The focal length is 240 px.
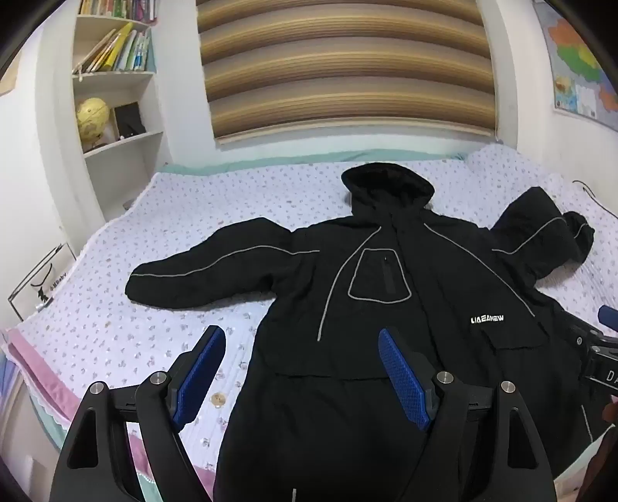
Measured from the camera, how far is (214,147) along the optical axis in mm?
1033

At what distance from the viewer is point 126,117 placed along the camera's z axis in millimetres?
822

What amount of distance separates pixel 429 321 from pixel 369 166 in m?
0.485

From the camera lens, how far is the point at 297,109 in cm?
87.0

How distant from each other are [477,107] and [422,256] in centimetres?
91.2

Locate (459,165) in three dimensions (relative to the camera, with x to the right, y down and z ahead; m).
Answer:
(0.654, -0.385, 0.785)

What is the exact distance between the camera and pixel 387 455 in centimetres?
17.5

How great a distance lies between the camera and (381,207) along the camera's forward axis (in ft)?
1.988

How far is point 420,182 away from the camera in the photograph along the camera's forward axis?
604 mm

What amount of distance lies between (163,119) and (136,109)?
0.215 m

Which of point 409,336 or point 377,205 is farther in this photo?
point 377,205

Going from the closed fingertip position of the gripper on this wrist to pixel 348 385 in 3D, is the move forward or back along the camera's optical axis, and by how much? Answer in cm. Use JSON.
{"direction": "forward", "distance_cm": 13.4}

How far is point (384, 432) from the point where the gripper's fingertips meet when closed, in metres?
0.195

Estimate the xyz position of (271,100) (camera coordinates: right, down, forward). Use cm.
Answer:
(-13.4, -66.9, 85.4)

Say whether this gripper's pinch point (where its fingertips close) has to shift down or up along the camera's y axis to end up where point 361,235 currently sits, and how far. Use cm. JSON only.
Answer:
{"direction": "up", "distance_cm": 8.8}

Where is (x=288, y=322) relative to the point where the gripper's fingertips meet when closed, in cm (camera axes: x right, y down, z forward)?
(-2.2, 6.6, 23.7)

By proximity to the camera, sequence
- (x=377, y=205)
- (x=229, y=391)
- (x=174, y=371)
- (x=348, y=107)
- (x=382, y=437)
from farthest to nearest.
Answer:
1. (x=348, y=107)
2. (x=377, y=205)
3. (x=229, y=391)
4. (x=382, y=437)
5. (x=174, y=371)

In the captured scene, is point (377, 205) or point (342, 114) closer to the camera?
point (377, 205)

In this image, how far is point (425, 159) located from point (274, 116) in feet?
2.253

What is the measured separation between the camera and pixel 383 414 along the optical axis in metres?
0.222

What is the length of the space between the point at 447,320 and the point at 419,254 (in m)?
0.179

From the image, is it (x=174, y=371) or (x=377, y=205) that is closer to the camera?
(x=174, y=371)

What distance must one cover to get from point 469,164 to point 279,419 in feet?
3.545

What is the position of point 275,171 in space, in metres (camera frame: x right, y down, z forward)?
(-0.114, -0.360, 0.941)

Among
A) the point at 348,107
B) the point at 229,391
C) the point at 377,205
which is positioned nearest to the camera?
the point at 229,391

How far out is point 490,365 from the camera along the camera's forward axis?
0.720 ft

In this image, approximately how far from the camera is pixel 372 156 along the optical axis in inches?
37.08
